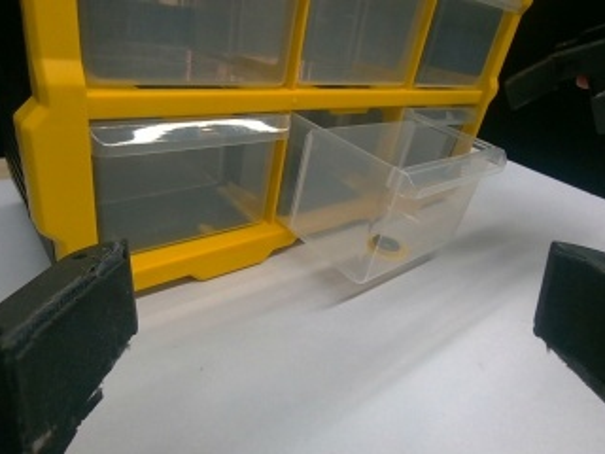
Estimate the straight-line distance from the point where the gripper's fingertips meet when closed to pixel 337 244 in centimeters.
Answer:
15.3

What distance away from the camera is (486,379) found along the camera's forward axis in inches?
9.47

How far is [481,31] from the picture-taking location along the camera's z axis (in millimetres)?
357

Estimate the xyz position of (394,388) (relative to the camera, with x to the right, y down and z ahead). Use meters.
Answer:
(0.050, 0.088, 0.223)

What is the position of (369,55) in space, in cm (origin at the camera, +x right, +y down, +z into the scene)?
(4.7, -12.0, 28.8)

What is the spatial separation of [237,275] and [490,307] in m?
0.186

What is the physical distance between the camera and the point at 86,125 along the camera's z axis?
17.9 centimetres

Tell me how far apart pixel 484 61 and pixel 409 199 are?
0.756ft

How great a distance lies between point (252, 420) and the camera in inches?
7.60

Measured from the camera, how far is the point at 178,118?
0.212 meters

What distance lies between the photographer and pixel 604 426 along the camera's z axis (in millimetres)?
226

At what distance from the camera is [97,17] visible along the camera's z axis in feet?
0.574

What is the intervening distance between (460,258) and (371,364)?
0.531 feet

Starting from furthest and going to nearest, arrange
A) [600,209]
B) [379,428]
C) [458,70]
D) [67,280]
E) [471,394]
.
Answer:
[600,209]
[458,70]
[471,394]
[379,428]
[67,280]

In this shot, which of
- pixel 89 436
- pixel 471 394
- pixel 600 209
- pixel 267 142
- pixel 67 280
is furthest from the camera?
pixel 600 209

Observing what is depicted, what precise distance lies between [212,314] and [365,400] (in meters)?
0.101

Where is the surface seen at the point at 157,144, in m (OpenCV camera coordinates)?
(-0.073, -0.041, 0.205)

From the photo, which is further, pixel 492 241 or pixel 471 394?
pixel 492 241

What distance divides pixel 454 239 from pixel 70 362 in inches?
14.30

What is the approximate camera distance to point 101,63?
0.602 feet

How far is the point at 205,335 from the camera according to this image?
0.232m

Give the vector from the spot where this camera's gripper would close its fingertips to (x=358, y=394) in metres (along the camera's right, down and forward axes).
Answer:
(0.021, 0.081, 0.102)

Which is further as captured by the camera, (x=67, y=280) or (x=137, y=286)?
(x=137, y=286)

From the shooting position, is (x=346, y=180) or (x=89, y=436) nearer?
(x=89, y=436)

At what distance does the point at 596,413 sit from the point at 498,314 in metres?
0.080

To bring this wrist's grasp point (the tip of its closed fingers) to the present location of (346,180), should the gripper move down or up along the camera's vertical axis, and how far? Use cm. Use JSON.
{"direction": "up", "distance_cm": 3.5}

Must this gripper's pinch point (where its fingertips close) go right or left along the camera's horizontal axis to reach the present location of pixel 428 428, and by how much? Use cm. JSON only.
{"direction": "right", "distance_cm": 5.5}
